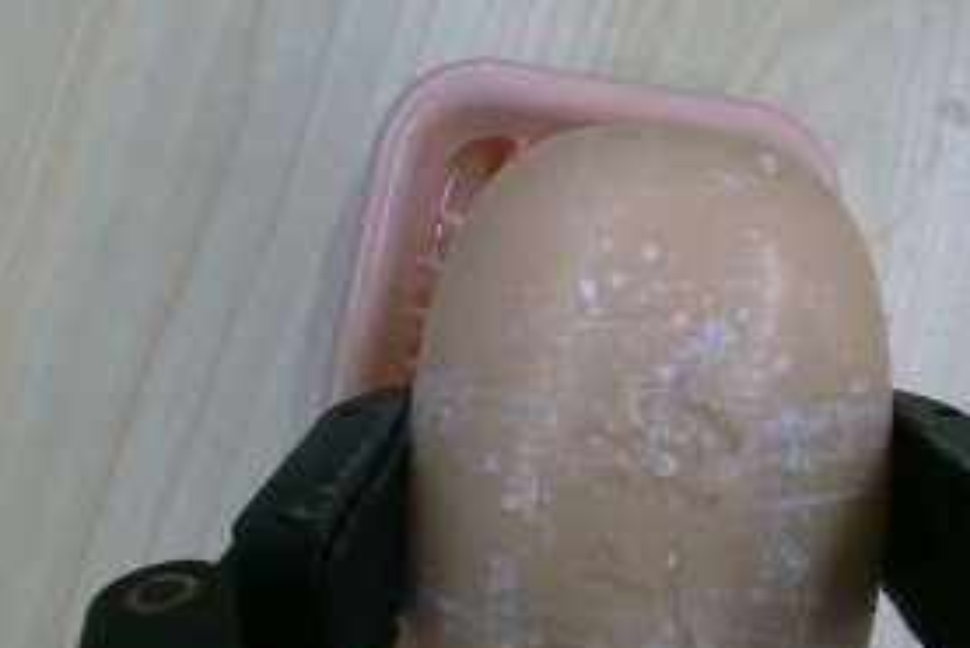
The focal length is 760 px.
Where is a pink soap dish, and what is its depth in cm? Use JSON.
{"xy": [485, 106], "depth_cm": 14.2}
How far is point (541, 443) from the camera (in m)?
0.075
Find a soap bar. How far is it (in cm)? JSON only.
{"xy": [649, 408], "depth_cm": 7.5}
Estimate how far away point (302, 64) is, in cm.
16.9
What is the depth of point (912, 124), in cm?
16.7
